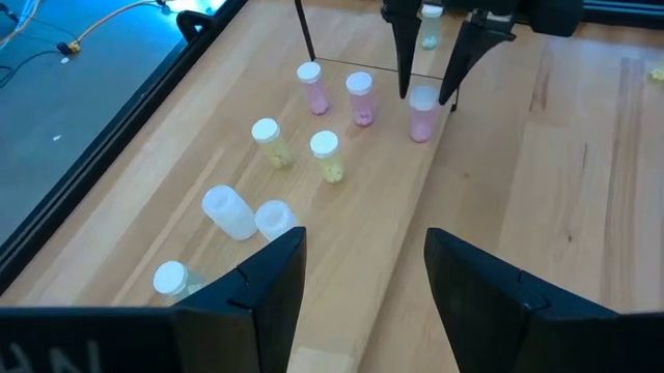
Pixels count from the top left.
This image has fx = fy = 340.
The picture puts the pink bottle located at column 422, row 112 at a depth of 326 millimeters.
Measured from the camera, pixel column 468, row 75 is 471 millimeters away.
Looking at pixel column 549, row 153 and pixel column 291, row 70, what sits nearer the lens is pixel column 549, row 153.
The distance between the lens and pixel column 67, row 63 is 2103 millimeters.
